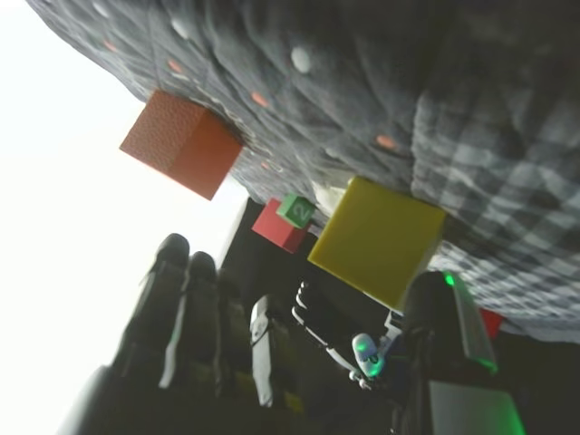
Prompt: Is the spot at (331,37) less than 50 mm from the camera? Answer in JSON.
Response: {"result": false}

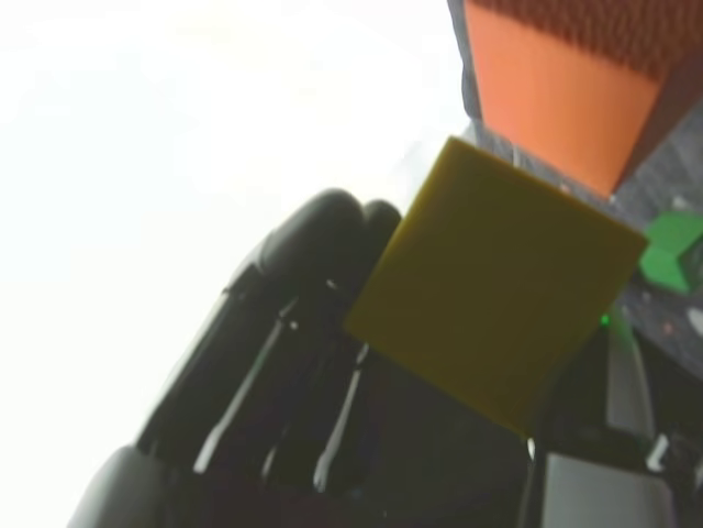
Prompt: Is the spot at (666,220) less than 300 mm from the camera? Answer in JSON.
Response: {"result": true}

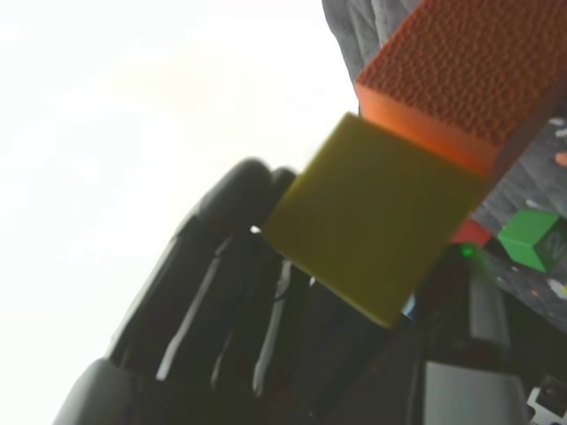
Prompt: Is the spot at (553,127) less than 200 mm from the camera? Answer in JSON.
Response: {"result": true}

